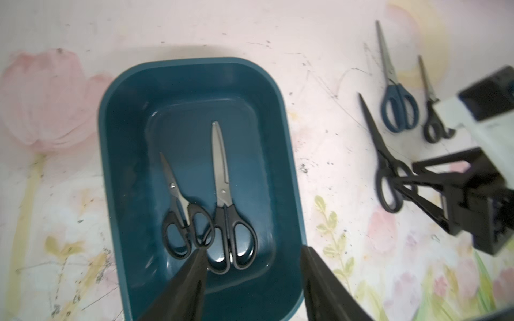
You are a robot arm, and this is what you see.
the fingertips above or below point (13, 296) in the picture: above
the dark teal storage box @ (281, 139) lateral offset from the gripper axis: right 2.9 cm
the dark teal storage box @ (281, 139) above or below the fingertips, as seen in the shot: above
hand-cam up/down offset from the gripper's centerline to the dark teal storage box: up 1.8 cm
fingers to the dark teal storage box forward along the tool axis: 11.4 cm
